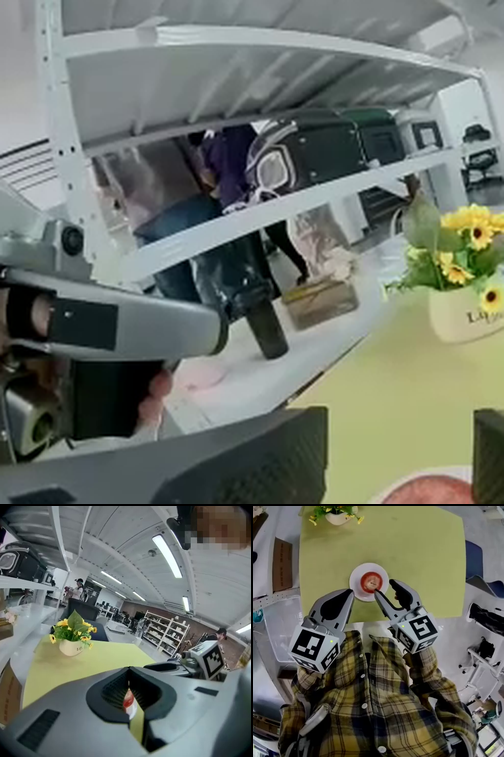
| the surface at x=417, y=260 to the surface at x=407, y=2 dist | 1.66m. |
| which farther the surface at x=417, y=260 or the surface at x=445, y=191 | The surface at x=445, y=191. |
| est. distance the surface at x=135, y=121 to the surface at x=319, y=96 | 0.77m. |
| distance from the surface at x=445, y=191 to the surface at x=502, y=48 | 4.20m. |
